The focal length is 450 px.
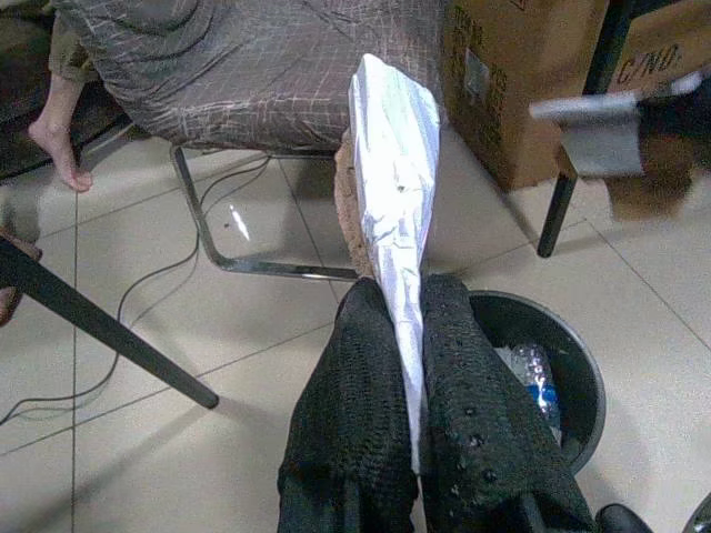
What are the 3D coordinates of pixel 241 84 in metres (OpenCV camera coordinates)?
(-0.172, -0.263, 0.654)

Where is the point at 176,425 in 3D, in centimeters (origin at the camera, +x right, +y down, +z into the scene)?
(-33.3, 28.9, 81.7)

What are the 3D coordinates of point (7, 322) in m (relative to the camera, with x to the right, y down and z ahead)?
(-0.768, 0.122, 0.979)

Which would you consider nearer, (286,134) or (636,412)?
(286,134)

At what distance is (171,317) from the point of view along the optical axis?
0.938 m

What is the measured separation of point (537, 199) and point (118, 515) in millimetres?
1004

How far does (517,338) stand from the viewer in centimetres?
64.9

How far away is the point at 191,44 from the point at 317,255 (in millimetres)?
459

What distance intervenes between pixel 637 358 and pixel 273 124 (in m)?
0.721

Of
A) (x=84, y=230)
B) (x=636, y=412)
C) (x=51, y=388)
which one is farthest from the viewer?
(x=84, y=230)

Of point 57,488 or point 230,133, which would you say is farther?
point 57,488

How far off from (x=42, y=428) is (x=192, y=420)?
0.963 ft

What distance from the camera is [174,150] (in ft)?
2.327

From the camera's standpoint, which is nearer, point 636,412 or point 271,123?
point 271,123

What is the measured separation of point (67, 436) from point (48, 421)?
58 millimetres

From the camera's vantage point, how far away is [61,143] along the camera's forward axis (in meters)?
1.113

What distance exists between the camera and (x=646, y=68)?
0.838m

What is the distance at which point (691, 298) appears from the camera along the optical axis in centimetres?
84.1

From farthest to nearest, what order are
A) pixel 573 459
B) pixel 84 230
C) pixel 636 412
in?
pixel 84 230 > pixel 636 412 > pixel 573 459

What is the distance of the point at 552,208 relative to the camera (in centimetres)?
81.4

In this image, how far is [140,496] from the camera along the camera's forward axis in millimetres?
761

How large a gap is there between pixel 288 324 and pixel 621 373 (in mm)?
609

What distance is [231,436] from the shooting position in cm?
79.5
